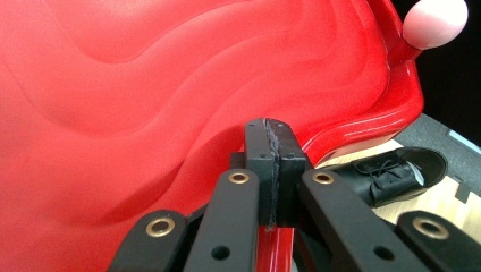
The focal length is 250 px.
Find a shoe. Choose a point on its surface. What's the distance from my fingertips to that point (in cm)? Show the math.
Where the fingertips would meet: at (262, 140), depth ≈ 11.2 cm
Shoe: at (389, 177), depth ≈ 38.8 cm
Ahead = object depth - fingertip depth = 38.8 - 11.2 = 27.6 cm
Right of the fingertips ≈ 22.6 cm
Down from the fingertips ≈ 6.3 cm
Total distance = sqrt(ahead^2 + right^2 + down^2) = sqrt(27.6^2 + 22.6^2 + 6.3^2) = 36.2 cm
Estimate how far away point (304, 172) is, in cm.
7.7
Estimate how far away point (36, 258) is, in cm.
7.1
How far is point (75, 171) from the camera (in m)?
0.078
